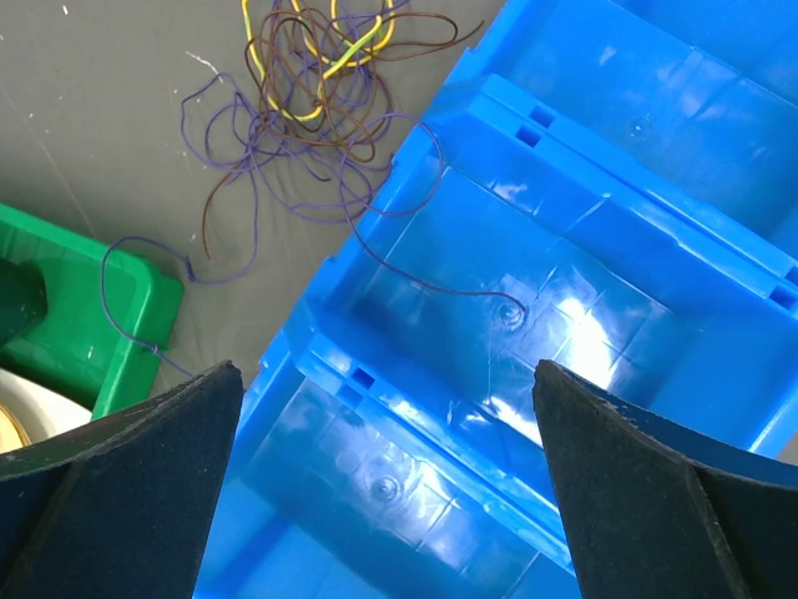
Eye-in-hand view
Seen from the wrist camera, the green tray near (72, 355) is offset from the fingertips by 25.7 cm to the left.
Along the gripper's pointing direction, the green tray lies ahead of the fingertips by 13.8 cm.
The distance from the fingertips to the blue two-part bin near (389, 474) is 22.2 cm.
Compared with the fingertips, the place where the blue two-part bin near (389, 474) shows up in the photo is lower.
